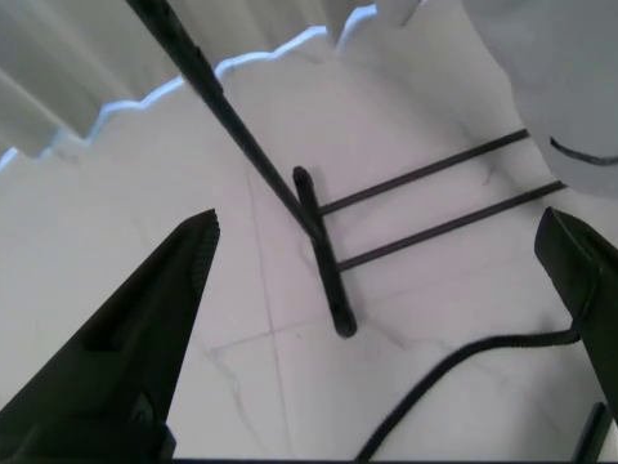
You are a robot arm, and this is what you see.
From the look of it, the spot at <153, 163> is 1176 millimetres from the camera.
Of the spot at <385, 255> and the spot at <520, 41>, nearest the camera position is the spot at <520, 41>.
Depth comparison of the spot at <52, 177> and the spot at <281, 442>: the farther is the spot at <52, 177>.
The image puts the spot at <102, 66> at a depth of 1190 millimetres.
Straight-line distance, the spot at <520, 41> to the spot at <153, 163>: 986 millimetres.
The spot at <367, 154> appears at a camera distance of 975 millimetres.
